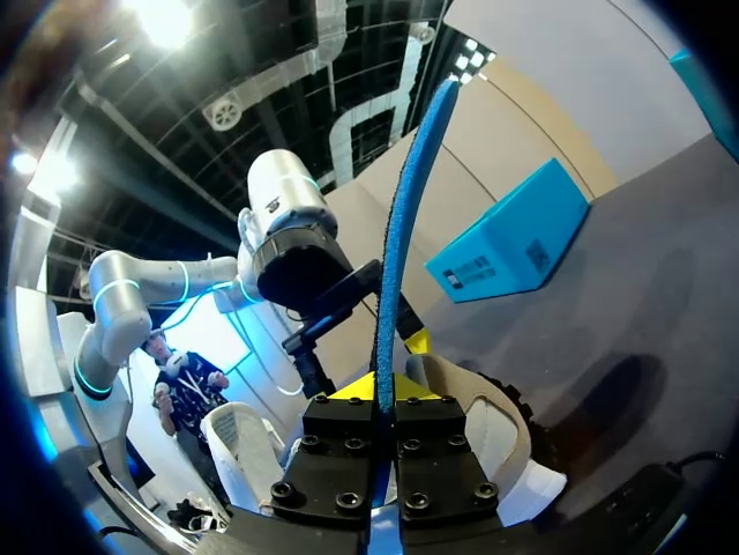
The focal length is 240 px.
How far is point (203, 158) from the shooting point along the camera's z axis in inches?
123.00

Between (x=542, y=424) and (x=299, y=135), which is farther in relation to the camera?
(x=299, y=135)

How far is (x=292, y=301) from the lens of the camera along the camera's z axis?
0.674 ft

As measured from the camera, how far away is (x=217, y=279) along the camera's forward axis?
557 millimetres

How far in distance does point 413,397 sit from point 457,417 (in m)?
0.02

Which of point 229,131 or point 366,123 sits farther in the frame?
point 366,123

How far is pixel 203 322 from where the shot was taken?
1482 mm

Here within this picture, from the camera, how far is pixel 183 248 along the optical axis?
3.93m

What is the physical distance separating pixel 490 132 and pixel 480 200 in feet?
2.07

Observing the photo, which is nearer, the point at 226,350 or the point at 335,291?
the point at 335,291

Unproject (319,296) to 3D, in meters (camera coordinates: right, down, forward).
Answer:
(-0.061, 0.011, 0.216)

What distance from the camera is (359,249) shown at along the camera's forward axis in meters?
1.92

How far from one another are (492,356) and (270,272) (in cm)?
27.8

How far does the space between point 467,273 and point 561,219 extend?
23.8cm

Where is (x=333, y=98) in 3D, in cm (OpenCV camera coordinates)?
(-108.3, -380.6, 384.3)

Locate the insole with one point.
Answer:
(404,231)

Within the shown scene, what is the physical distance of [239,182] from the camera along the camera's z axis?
168.52 inches

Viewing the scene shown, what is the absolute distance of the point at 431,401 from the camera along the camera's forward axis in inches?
3.34
